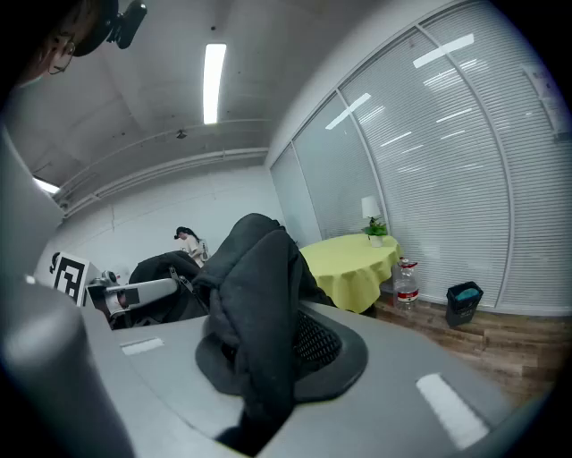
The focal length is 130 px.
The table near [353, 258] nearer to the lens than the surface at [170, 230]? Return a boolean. True
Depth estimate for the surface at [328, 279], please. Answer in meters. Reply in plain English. The camera sees the surface at [328, 279] at a depth of 0.771 meters.
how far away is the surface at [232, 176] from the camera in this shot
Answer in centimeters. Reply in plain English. Looking through the camera, the surface at [232, 176] is about 304.2 centimeters away.
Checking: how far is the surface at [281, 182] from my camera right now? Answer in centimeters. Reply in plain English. Measured from the camera, the surface at [281, 182] is 289.3 centimeters away.
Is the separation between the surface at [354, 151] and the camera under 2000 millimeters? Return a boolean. True
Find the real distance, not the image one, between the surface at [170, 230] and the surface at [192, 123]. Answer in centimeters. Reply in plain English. Straight-line distance, the surface at [170, 230] to the surface at [192, 123]: 221.2 centimeters.
